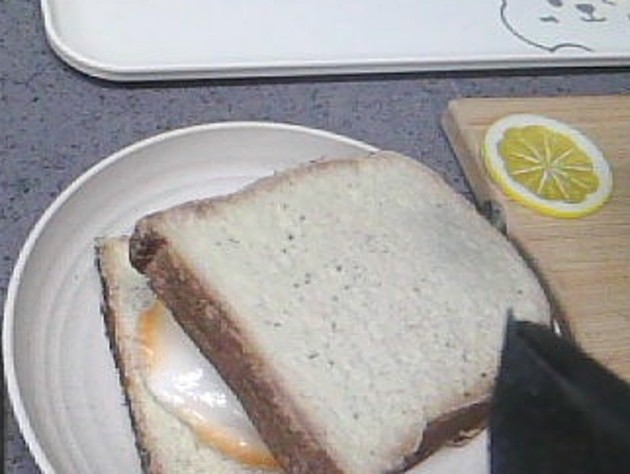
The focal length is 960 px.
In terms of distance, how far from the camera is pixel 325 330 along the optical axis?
0.30 m

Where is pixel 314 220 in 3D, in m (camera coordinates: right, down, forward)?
(0.000, -0.006, 0.333)

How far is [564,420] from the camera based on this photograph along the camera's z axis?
9.5cm

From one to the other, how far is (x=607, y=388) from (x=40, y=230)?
0.879ft

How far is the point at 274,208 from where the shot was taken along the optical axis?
329mm

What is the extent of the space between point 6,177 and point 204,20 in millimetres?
139

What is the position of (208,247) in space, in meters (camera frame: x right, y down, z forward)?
(-0.034, 0.003, 0.305)

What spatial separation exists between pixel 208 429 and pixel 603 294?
0.18 meters

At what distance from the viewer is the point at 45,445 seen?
29.3cm

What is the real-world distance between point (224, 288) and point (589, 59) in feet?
0.98

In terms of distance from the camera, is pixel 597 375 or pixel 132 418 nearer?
pixel 597 375

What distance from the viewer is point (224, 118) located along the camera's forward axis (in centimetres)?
42.8

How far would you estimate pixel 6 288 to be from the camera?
347mm

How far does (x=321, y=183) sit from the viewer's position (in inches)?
13.72

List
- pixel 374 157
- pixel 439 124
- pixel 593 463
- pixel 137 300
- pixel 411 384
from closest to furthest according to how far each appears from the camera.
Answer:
pixel 593 463 → pixel 411 384 → pixel 137 300 → pixel 374 157 → pixel 439 124

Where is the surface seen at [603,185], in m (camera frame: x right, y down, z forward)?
(0.128, -0.024, 0.439)

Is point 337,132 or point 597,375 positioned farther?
point 337,132

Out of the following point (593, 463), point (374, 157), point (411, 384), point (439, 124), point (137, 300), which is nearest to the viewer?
point (593, 463)

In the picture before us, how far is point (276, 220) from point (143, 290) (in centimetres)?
5.6

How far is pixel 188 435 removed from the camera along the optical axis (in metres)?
0.31

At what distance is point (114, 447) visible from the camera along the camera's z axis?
31.6cm

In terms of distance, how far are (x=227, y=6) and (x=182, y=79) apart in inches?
2.39

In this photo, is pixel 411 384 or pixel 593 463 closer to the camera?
pixel 593 463
